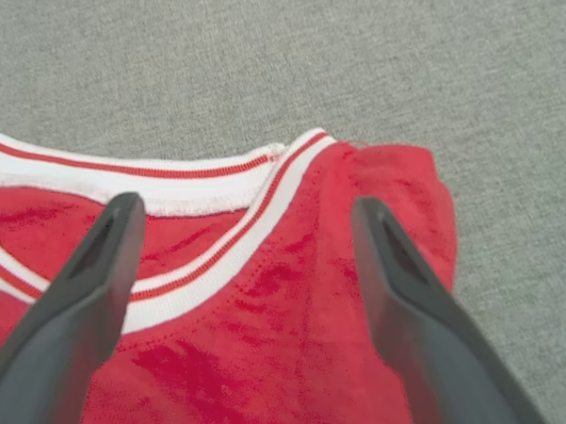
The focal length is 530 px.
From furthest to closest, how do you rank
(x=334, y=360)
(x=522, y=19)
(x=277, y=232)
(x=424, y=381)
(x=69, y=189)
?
(x=522, y=19)
(x=69, y=189)
(x=277, y=232)
(x=334, y=360)
(x=424, y=381)

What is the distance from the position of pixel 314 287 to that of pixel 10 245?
105 millimetres

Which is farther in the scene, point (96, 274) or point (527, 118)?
point (527, 118)

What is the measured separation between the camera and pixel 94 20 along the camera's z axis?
0.229 meters

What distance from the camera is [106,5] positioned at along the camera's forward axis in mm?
233

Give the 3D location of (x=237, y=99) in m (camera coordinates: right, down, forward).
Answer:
(-0.018, -0.043, 0.197)

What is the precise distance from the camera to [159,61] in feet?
0.693

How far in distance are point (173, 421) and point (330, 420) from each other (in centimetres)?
4.0

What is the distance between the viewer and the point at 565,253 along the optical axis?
16.3 centimetres

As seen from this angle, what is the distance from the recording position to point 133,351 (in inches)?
5.84

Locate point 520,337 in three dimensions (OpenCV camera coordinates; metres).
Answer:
(0.065, 0.034, 0.155)

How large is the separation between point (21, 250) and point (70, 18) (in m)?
0.123

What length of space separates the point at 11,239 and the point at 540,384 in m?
0.165

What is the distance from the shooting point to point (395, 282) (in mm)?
89

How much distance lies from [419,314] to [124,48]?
182 mm

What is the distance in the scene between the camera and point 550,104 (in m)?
0.184

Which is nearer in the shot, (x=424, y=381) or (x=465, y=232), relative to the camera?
(x=424, y=381)

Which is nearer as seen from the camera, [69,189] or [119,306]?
[119,306]

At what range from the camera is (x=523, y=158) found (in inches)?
6.96

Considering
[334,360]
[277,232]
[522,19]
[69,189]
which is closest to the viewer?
[334,360]

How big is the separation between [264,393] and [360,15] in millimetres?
150

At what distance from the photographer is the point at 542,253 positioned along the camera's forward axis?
0.537 ft

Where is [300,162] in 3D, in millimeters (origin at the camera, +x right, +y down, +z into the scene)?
(5, -16, 167)
